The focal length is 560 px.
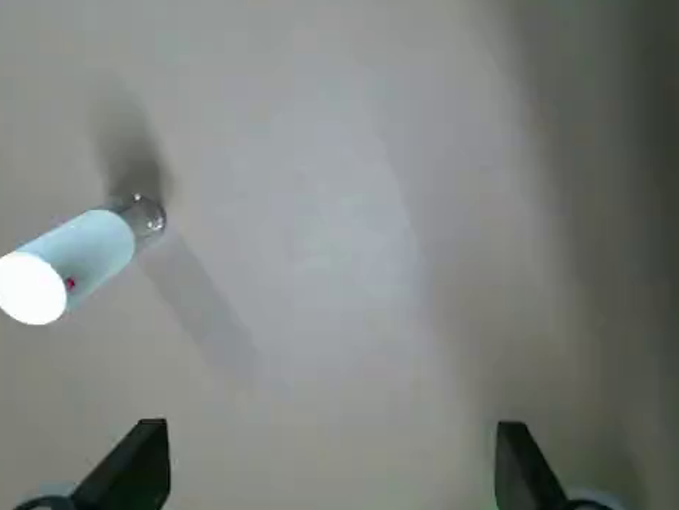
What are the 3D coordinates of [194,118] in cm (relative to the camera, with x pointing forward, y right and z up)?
(54.1, -13.8, 13.1)

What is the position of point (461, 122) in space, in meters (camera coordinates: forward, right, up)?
(0.511, 0.112, 0.122)

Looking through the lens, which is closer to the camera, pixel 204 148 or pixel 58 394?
pixel 204 148

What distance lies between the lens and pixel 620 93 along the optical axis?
0.483 metres

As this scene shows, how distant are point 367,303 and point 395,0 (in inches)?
11.54

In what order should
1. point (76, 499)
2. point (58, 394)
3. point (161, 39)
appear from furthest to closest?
point (58, 394) > point (161, 39) > point (76, 499)

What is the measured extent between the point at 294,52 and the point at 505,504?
453 mm

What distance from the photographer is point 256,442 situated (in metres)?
0.675

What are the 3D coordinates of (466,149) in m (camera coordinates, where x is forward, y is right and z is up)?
(0.519, 0.119, 0.098)

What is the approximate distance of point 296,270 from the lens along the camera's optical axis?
586mm

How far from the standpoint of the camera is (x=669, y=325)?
0.556m

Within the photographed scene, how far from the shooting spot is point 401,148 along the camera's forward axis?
52.6 centimetres

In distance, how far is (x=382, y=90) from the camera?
0.509 metres

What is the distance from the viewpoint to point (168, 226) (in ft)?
1.922

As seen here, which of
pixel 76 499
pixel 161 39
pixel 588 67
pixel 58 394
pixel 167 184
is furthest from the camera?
pixel 58 394

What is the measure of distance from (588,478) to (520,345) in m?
0.197

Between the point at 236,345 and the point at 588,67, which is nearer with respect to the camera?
the point at 588,67

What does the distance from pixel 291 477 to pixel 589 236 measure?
444 millimetres

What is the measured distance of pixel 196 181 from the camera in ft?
1.852

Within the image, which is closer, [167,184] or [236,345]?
[167,184]

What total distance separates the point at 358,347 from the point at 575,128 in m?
0.310

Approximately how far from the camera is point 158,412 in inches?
26.63

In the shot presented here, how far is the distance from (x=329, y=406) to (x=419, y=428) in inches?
4.15
